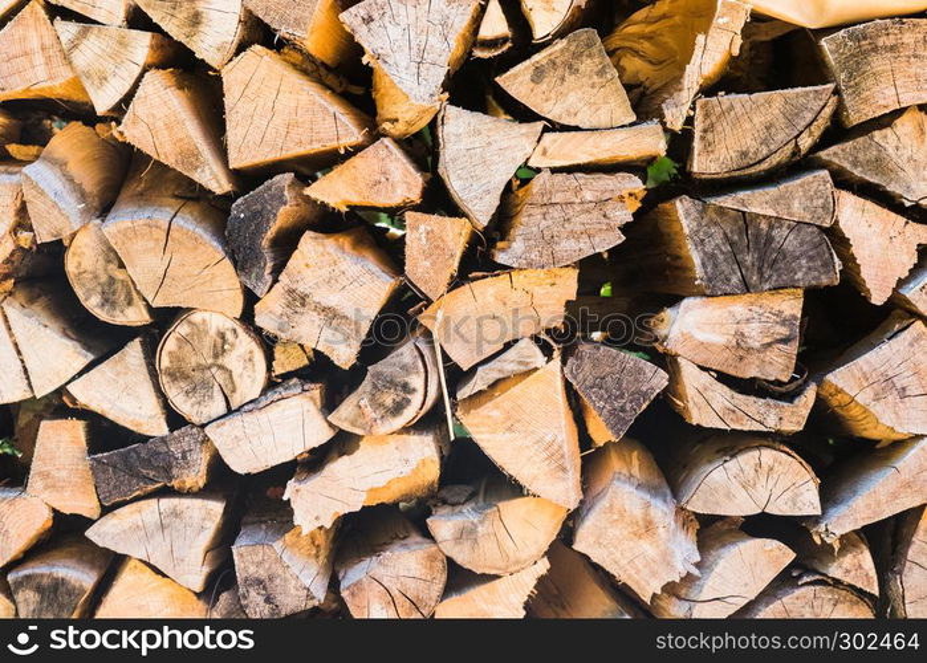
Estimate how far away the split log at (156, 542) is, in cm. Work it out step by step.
Endpoints: (85, 535), (224, 535)
Real size ≈ 12.6 cm
Apparent size = 224 − 85 = 139 px
Focal length ≈ 1520 px
Distance from the camera = focal length × real size ÷ apparent size = 1520 × 12.6 ÷ 139 = 137.8 cm
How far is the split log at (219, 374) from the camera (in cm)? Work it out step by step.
Endpoints: (203, 310), (203, 424)
Real size ≈ 10.2 cm
Apparent size = 424 − 310 = 114 px
Distance from the camera = focal length × real size ÷ apparent size = 1520 × 10.2 ÷ 114 = 136.0 cm
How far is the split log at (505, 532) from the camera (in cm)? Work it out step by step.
Endpoints: (437, 495), (547, 551)
Real size ≈ 11.1 cm
Apparent size = √((547 − 437)² + (551 − 495)²) = 123 px
Distance from the camera = focal length × real size ÷ apparent size = 1520 × 11.1 ÷ 123 = 137.2 cm
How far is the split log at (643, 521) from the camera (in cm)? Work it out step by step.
Endpoints: (590, 454), (675, 583)
Real size ≈ 13.8 cm
Apparent size = √((675 − 590)² + (583 − 454)²) = 154 px
Distance from the camera = focal length × real size ÷ apparent size = 1520 × 13.8 ÷ 154 = 136.2 cm
